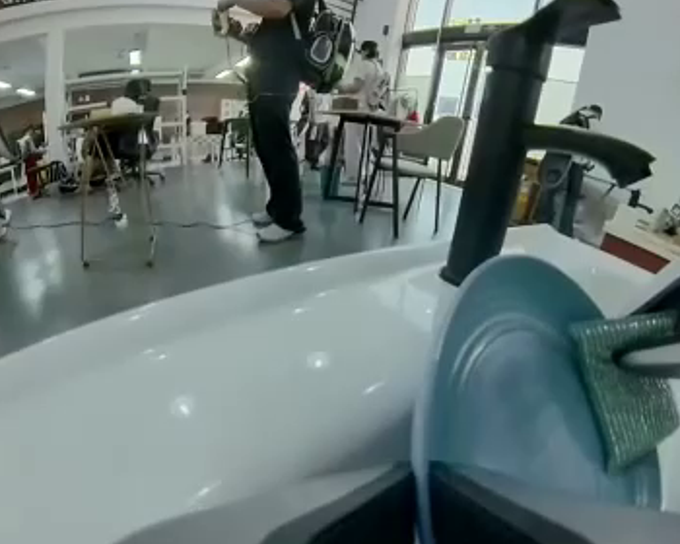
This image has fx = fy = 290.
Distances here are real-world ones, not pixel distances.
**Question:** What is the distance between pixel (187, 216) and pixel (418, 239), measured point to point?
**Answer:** Approximately 1.61 m.

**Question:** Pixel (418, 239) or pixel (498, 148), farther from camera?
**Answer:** pixel (418, 239)

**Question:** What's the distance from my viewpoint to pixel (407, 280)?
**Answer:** Around 0.22 m.

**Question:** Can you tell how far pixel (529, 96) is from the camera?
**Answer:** I'd estimate 0.15 m.

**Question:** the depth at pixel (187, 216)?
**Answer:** 2.08 m from the camera.

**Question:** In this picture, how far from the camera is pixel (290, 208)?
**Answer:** It's 1.62 m away.

